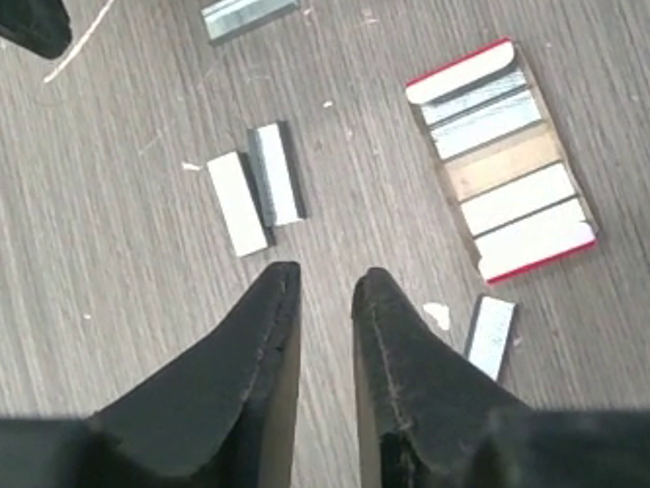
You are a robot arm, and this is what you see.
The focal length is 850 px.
If I'm looking through this camera, how far away is point (600, 125)?
Options: 47.4 cm | 27.1 cm

27.1 cm

Estimate the camera's range to point (405, 170).
Options: 13.5 cm | 29.1 cm | 135.3 cm | 62.7 cm

29.1 cm

Checking: how far is point (405, 159) from my camera right now?
Options: 129.9 cm | 29.1 cm | 78.9 cm | 47.9 cm

29.1 cm

Is the camera more than 40 cm away from point (576, 246)?
Options: No | Yes

No

